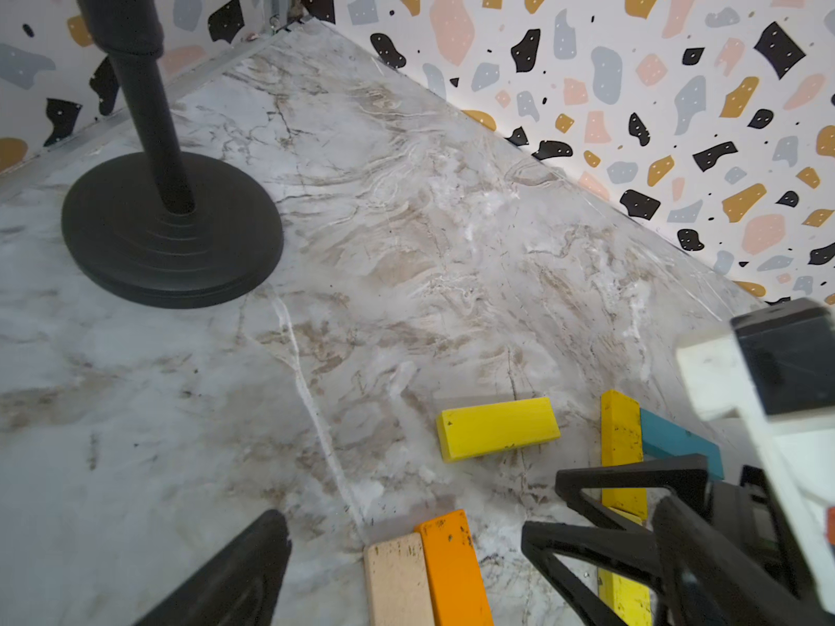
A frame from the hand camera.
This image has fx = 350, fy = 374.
[request] Looking at the gripper, is the long yellow block seen at 486,429 off to its left or its right?
[reply] right
[request] Need to know: does aligning with the black stand seen at 173,227 require a leftward move of the jaws?
[reply] yes
[request] teleop check: sideways distance from claw to the blue block seen at 667,442?
[reply] right: 7.0 in
[request] What is the remaining forward travel for the fingers to reach the long yellow block seen at 486,429?
[reply] 4.8 in
[request] Compute the up-down displacement of the black stand seen at 173,227 from the gripper's pointing axis in the gripper's frame.
[reply] up: 1.6 in
[request] what's the forward distance to the blue block seen at 667,442 from the fingertips along the gripper's axis
[reply] 6.4 in
